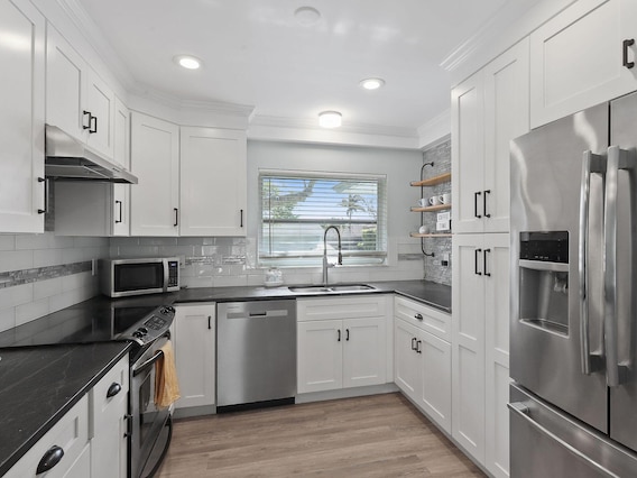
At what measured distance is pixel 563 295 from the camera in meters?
1.35

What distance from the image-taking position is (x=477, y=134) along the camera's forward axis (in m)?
1.99

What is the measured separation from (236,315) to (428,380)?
1.56 metres

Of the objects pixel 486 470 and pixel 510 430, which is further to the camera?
pixel 486 470

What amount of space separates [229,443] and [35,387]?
62.3 inches

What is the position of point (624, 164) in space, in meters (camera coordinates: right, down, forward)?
(0.92, -0.23, 1.02)

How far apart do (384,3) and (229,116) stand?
1.78m

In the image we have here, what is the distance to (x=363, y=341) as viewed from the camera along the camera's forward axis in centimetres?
308

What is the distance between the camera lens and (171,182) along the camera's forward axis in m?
2.96

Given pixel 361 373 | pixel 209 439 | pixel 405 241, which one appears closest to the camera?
pixel 209 439

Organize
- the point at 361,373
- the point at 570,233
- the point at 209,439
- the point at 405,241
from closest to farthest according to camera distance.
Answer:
1. the point at 570,233
2. the point at 209,439
3. the point at 361,373
4. the point at 405,241

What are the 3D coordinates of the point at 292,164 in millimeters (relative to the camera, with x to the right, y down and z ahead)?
(-267, -771, 3634)

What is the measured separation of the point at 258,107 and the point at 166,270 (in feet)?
5.34

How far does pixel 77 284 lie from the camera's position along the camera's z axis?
8.51 feet

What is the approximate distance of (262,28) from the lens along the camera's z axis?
6.46ft

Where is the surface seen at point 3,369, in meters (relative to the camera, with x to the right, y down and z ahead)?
(-1.16, 0.48, 1.34)

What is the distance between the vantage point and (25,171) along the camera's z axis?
4.81 feet

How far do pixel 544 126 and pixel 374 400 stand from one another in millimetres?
2542

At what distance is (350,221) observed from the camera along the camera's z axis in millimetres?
3783

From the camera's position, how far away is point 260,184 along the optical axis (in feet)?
11.7

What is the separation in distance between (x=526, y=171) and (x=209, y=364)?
2.54 m

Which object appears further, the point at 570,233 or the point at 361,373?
the point at 361,373

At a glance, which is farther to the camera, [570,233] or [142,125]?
[142,125]
